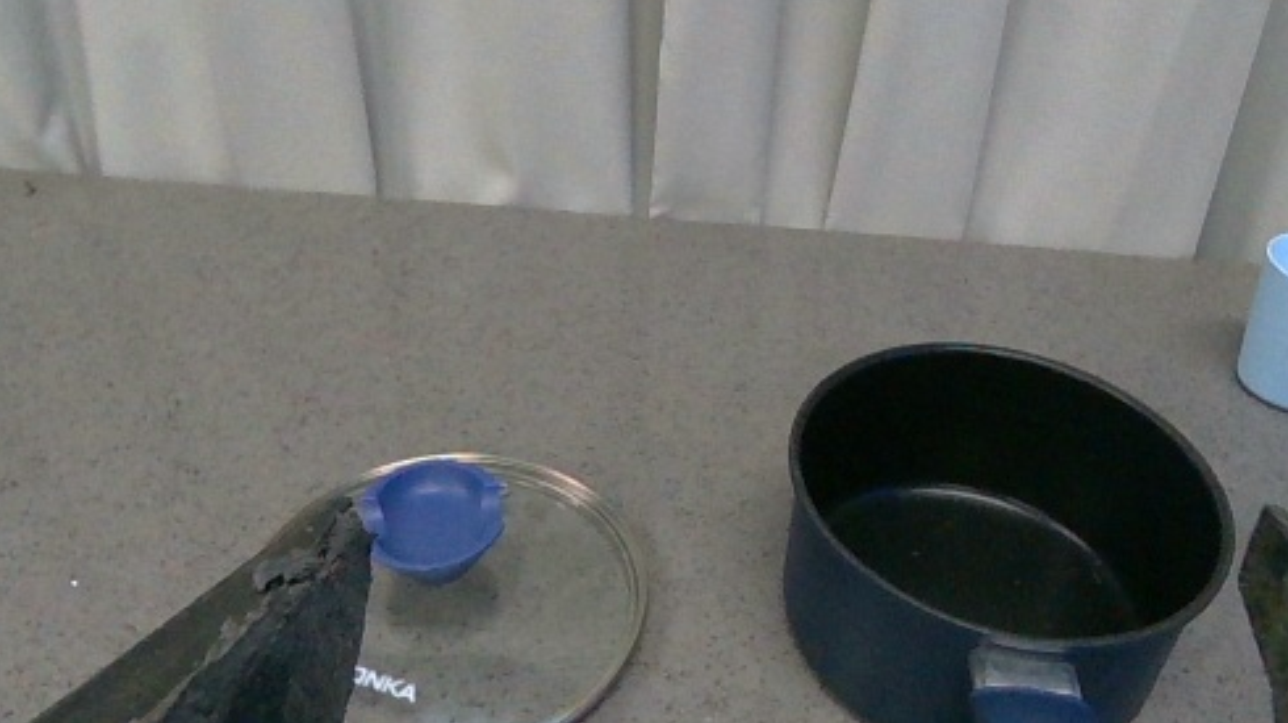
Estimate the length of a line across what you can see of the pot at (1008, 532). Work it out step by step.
Actual span ≈ 13.2 cm
Opposite edges: (787, 612), (1155, 676)
Apparent span = sqrt((1155 - 787)^2 + (676 - 612)^2) = 374 px
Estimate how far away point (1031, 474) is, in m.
0.481
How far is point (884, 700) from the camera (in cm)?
37.5
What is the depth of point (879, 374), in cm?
45.9
